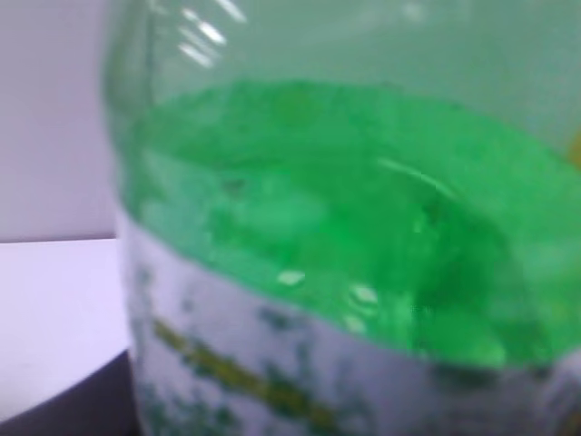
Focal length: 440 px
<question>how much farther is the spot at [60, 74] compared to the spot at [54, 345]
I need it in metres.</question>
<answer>0.049m.</answer>
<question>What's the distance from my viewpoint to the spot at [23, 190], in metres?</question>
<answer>0.279m.</answer>
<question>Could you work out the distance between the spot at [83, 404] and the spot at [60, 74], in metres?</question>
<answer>0.239m.</answer>
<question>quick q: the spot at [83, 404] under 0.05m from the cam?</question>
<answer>No.</answer>
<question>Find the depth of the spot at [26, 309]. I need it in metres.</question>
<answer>0.226m.</answer>
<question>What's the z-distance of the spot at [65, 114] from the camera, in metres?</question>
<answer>0.268m.</answer>
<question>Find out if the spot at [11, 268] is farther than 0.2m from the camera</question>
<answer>Yes.</answer>
